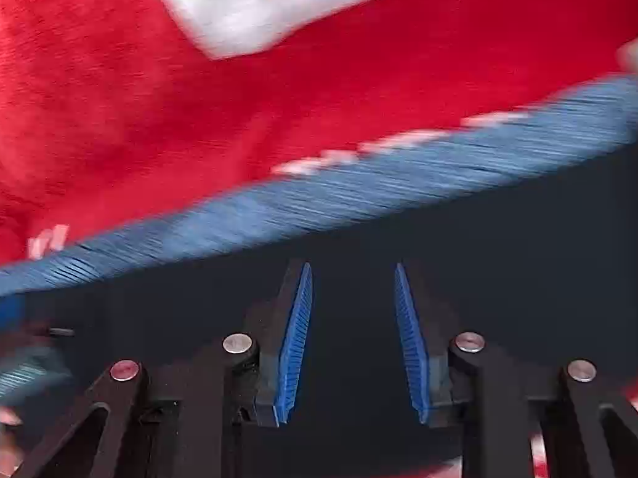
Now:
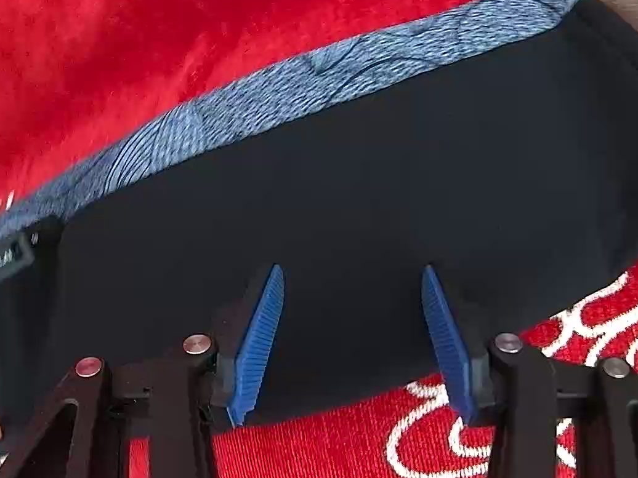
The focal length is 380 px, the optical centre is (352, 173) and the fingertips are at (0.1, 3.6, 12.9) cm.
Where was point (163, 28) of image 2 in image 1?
[228, 97]
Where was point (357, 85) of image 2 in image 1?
[425, 192]
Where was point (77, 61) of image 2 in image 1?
[137, 122]
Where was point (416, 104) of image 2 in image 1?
[477, 216]
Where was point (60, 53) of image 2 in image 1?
[120, 112]
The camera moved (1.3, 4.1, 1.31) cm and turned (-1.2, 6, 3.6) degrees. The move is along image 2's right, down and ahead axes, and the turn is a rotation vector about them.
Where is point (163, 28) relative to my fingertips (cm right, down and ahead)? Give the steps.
Same point in image 1: (228, 97)
Lens distortion: too large to triangulate
Depth by eye: about 19.2 cm
Right of the camera: about -11.2 cm
Down from the camera: about -8.6 cm
From the fingertips = (right, down, depth) - fingertips = (-11.2, -8.6, 19.2) - (0.1, 3.6, 12.9) = (-11.3, -12.2, 6.3) cm
Between the fingers? no
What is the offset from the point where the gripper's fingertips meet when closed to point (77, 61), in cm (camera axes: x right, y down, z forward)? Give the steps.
Same point in image 1: (137, 122)
Lens distortion: too large to triangulate
Depth by eye: about 18.6 cm
Right of the camera: about -17.5 cm
Down from the camera: about -7.1 cm
From the fingertips = (right, down, depth) - fingertips = (-17.5, -7.1, 18.6) - (0.1, 3.6, 12.9) = (-17.6, -10.7, 5.7) cm
Between the fingers? no
